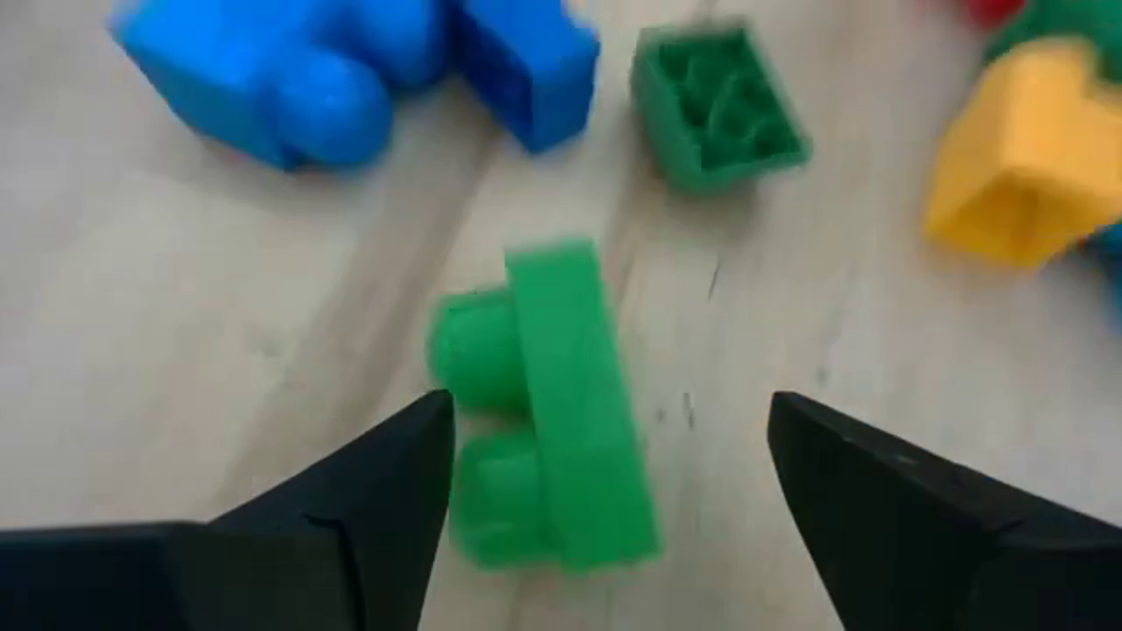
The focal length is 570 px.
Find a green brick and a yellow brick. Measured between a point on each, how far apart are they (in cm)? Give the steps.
Green brick: pixel (726, 137), depth ~ 14.5 cm
Yellow brick: pixel (1026, 184), depth ~ 13.7 cm
Difference in the image plane ~ 7.2 cm
Depth difference = 14.5 - 13.7 = 0.8 cm
Straight-line distance = sqrt(difference in the image plane**2 + depth difference**2) = sqrt(7.2**2 + 0.8**2) = 7.2 cm
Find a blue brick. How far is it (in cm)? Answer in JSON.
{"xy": [528, 53], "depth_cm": 13.9}
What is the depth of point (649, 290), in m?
0.156
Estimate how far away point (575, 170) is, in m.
0.169
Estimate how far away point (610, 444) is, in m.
0.106
